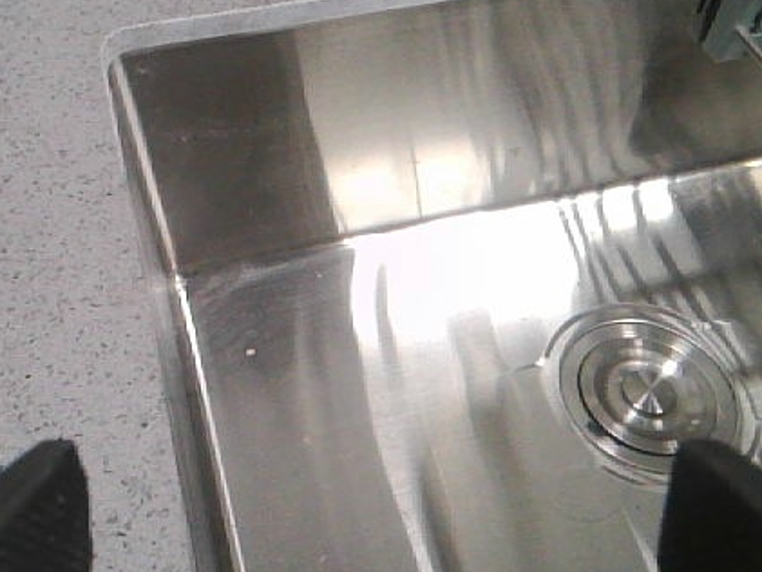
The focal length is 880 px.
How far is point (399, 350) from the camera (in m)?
0.572
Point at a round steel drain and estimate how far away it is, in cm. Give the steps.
Position in the image: (643, 382)
Endpoints: (564, 403), (729, 374)
Span in the image = sqrt((729 - 564)**2 + (403 - 374)**2) = 168 px
True span ~ 11.2 cm
Distance from the camera = focal length * true span / span in the image = 880 * 11.2 / 168 = 58.7 cm
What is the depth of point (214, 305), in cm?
58.4
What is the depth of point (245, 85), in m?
0.497
